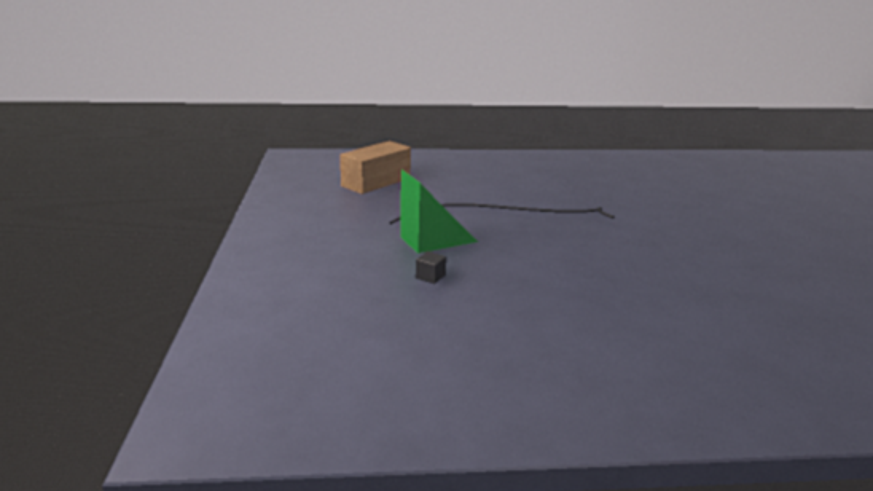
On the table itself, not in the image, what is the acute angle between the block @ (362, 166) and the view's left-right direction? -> 48°
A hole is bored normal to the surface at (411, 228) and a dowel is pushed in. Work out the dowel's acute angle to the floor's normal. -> 90°
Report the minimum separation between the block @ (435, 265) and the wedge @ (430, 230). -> 53 millimeters
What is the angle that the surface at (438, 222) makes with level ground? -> 90°
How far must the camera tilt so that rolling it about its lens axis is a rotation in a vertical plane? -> 25°
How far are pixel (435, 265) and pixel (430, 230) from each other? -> 99 millimeters
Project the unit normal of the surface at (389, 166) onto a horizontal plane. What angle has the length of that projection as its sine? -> 90°
